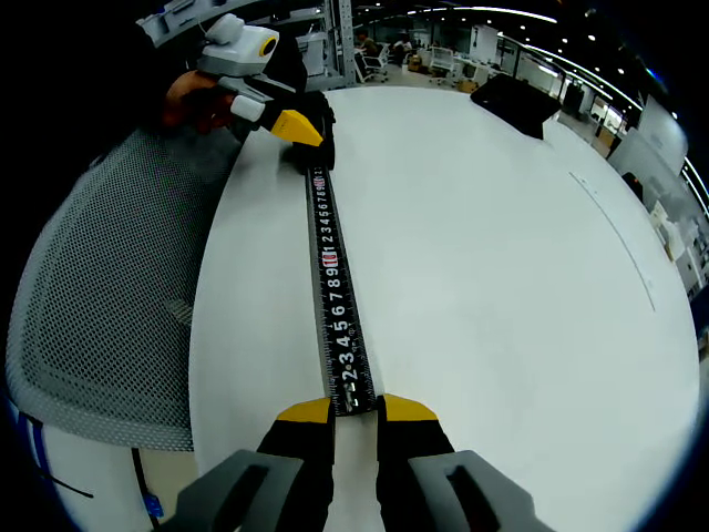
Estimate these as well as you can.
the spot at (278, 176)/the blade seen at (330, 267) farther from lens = spot at (278, 176)
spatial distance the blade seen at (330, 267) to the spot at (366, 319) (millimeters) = 43
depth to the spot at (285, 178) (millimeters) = 233
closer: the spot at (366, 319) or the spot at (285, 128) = spot at (366, 319)
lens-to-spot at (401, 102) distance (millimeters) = 372
